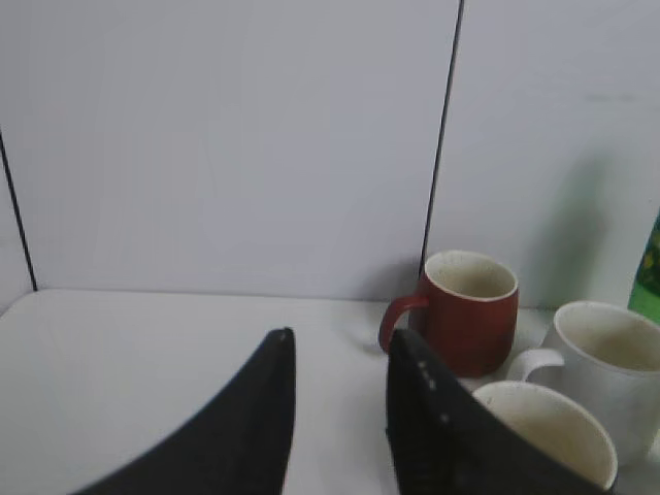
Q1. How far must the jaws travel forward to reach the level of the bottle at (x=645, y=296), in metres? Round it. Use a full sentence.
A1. For the fingertips to be even with the bottle at (x=645, y=296), the arm must advance 0.26 m.

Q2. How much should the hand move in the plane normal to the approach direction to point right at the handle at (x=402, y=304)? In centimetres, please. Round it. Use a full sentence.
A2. The sideways and vertical offset from the gripper's axis to the handle at (x=402, y=304) is 6 cm to the right and 13 cm down.

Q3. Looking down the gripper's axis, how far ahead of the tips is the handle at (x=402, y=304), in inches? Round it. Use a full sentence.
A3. Along where the gripper points, the separation between its tips and the handle at (x=402, y=304) is 11 in.

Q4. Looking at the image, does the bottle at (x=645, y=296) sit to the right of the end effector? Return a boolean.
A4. True

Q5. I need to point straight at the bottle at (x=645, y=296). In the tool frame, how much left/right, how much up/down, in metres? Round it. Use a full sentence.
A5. To center the bottle at (x=645, y=296) on the tool axis, the gripper moves 0.25 m to the right and 0.12 m down.

